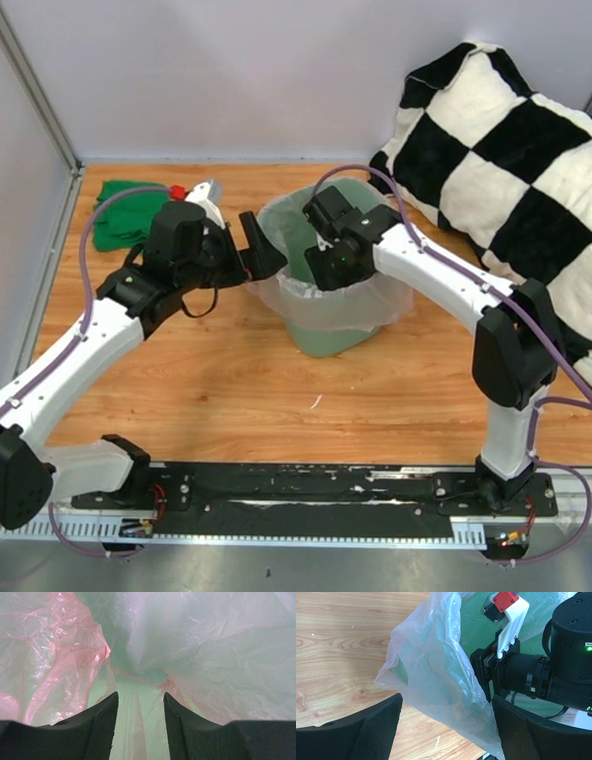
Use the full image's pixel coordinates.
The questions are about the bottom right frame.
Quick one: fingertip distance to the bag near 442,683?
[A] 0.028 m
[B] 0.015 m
B
